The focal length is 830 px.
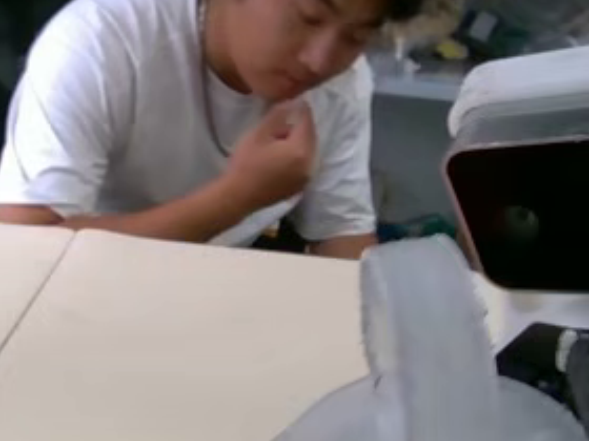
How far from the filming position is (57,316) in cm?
55.7

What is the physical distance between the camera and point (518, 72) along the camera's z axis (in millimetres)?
169

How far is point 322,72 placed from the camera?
921 millimetres

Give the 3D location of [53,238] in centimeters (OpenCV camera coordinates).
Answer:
(-20.3, 1.5, 68.5)

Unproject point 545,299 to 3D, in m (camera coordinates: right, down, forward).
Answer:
(0.055, 0.018, 0.191)

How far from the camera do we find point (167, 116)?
0.955 m

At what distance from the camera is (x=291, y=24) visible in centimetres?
89.4

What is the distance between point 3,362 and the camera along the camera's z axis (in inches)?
19.46

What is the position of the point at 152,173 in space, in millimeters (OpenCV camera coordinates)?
(-167, -55, 971)

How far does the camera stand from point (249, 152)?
87.6cm

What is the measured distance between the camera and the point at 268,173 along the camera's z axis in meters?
0.866

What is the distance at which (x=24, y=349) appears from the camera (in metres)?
0.513
